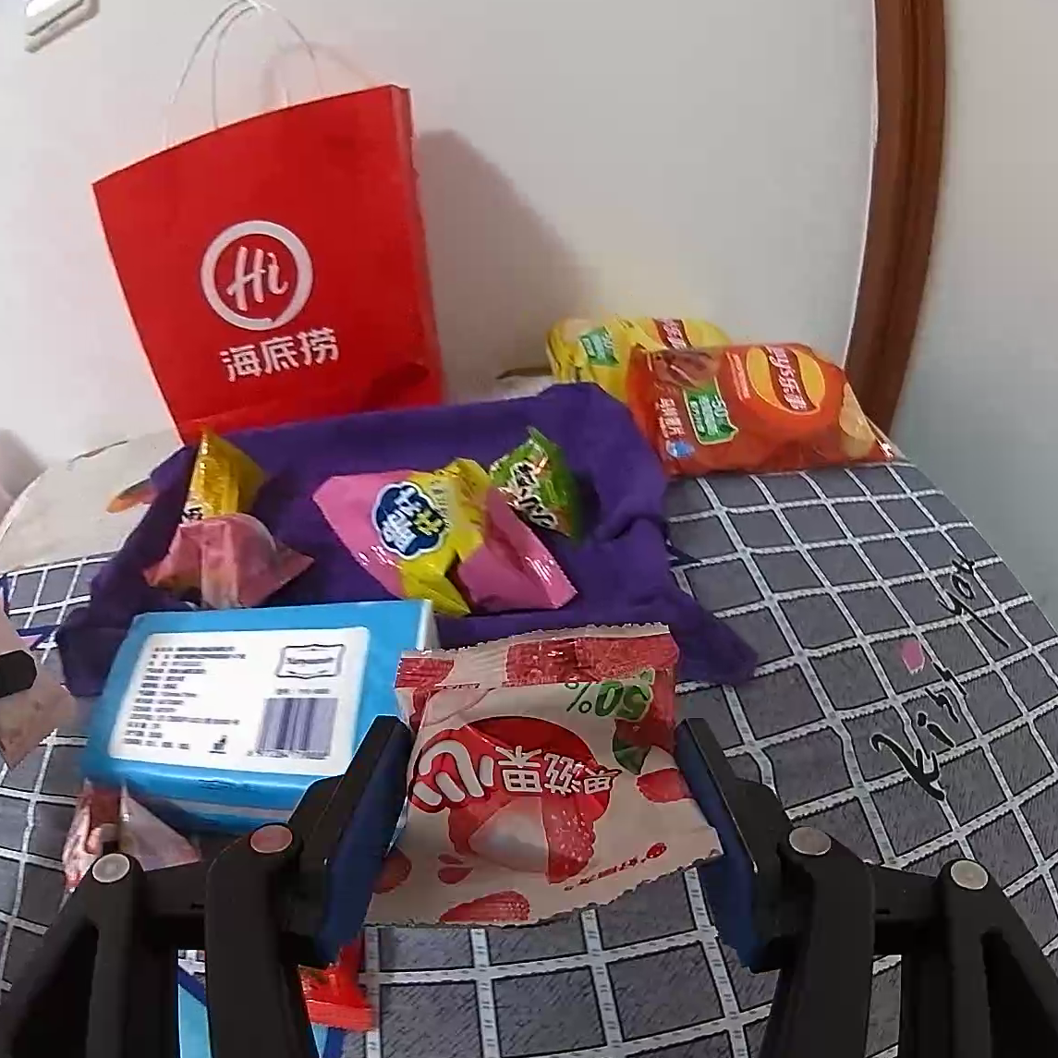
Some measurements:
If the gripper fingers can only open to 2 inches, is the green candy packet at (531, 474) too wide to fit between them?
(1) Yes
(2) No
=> 2
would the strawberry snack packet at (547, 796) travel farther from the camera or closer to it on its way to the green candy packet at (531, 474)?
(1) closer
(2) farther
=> 2
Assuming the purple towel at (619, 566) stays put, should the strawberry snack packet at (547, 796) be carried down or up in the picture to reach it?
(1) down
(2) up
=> 2
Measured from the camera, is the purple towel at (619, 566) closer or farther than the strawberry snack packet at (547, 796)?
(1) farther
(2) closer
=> 1
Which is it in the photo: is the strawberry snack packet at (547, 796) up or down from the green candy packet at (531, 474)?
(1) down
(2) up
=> 1
